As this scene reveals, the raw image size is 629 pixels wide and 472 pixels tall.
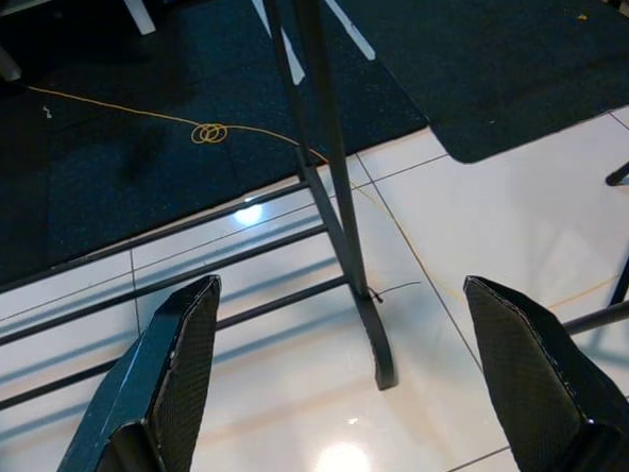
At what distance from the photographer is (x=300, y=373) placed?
758mm

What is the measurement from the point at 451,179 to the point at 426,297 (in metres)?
0.286

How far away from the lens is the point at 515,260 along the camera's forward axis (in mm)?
813

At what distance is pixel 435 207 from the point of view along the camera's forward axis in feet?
2.957

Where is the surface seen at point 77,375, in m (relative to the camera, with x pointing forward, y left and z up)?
(0.702, 0.389, -0.229)

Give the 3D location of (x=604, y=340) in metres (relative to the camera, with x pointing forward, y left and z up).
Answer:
(0.709, -0.472, -0.171)

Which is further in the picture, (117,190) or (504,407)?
(117,190)

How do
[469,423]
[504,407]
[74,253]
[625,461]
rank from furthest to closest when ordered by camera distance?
[74,253] → [469,423] → [504,407] → [625,461]

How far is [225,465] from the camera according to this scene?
69.4cm

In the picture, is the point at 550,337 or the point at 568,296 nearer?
the point at 550,337

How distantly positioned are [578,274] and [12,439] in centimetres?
105.8

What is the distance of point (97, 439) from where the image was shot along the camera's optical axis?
0.064 meters

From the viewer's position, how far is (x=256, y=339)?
80.4cm

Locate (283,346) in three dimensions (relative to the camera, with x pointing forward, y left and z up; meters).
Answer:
(0.789, 0.057, -0.200)

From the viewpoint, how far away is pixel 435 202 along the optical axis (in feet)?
2.985

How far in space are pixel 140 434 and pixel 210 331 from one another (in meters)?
0.038

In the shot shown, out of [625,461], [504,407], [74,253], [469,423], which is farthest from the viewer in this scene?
[74,253]

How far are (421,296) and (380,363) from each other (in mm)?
193

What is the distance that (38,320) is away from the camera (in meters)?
0.899

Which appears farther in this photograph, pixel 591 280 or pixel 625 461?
pixel 591 280

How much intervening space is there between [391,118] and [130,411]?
1058mm

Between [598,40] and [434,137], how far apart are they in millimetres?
518

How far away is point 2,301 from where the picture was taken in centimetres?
94.5
